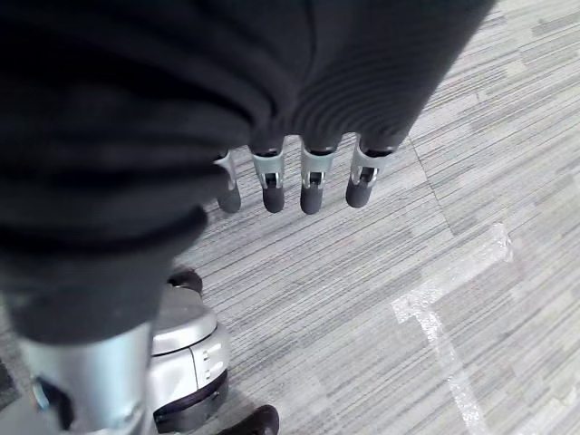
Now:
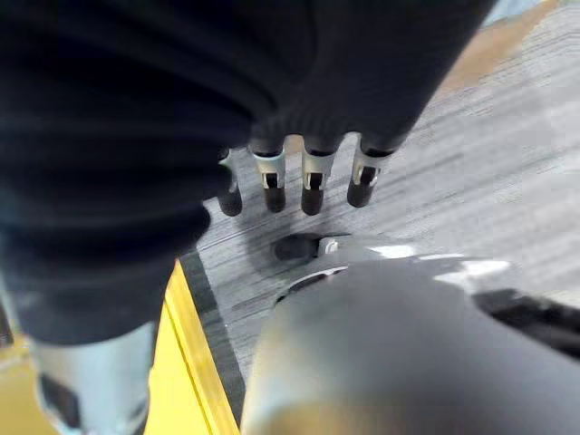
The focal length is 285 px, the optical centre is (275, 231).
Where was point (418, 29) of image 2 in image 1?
on the gripper
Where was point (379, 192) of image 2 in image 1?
[235, 225]
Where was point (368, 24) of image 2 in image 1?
on the gripper
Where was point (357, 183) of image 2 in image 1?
on the gripper
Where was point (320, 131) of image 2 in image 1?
on the gripper
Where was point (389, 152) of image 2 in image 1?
on the gripper
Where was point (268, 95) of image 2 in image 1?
on the gripper
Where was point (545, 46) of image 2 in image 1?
hidden
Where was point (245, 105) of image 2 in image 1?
on the gripper
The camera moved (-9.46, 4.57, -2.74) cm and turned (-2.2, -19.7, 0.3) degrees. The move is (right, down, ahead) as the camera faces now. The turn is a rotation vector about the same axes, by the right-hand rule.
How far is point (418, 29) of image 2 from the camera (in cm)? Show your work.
Match in image 1: it moves with the camera, so can't triangulate
Estimated depth ≈ 6.5 cm
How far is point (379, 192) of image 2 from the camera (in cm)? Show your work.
Match in image 1: (235, 225)
Lens distortion: small
Without the rotation = (235, 225) rotated by (2.2, 19.7, -0.3) degrees = (334, 214)
Disparity in x = 334 - 379 = -45 px
Pixels from centre = 334 - 275 = 59 px
Depth = (focal length × move right - pixels from centre × move ahead) / disparity = (285 × (-9.46) - 59 × (-2.74)) / (-45) = (-2696.1 - (-161.66)) / (-45) = -2534.44 / (-45) = 56.3 cm
